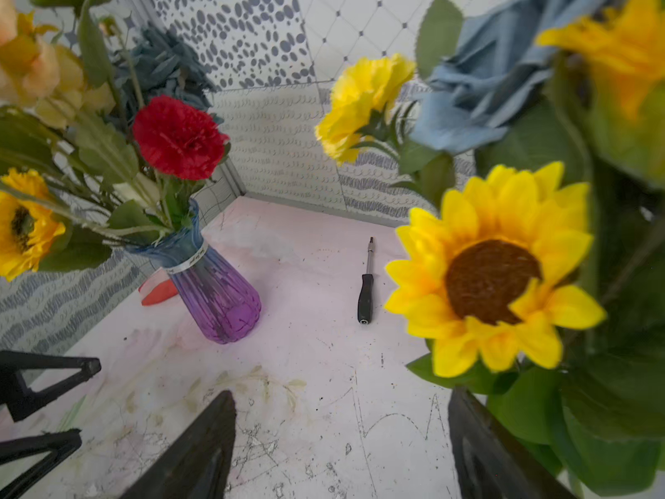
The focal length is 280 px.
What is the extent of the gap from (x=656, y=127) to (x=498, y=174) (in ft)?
0.131

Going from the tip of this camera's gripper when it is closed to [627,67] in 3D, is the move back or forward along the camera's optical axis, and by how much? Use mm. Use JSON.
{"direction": "back", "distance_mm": 33}

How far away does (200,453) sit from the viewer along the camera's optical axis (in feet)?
0.243

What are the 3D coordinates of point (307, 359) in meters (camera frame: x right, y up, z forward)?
(-0.037, -0.155, 0.429)

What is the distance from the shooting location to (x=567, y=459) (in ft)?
0.423

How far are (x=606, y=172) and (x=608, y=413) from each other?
90 mm

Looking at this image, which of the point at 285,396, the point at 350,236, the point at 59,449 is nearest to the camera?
the point at 59,449

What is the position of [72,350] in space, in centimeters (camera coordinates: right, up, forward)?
(-51.5, -18.6, 56.7)

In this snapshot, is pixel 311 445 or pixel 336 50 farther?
pixel 336 50

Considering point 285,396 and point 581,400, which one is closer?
point 581,400

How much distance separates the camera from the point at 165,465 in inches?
2.58

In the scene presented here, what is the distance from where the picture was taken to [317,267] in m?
0.555

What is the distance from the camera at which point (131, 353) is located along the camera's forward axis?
0.526 meters

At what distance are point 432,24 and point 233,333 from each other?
1.484 feet

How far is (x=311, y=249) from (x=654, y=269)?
0.524m

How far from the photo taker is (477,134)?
11.3 centimetres

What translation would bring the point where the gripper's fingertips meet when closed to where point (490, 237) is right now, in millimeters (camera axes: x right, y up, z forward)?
(59, 53, 11)

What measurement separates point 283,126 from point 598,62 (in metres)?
0.612

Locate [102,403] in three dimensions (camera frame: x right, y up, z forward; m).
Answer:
(-0.375, -0.234, 0.468)

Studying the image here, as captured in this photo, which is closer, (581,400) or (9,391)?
(581,400)

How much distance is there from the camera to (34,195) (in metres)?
0.237

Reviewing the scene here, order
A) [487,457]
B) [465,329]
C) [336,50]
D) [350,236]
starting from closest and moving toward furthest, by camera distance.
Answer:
[487,457] → [465,329] → [336,50] → [350,236]

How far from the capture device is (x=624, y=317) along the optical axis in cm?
10.7

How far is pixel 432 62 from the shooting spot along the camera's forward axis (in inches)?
6.42

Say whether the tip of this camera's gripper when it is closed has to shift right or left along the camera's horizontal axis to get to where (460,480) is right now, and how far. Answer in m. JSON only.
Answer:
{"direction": "right", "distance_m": 0.038}

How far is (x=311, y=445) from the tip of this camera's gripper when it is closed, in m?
0.311

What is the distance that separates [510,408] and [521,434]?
0.013m
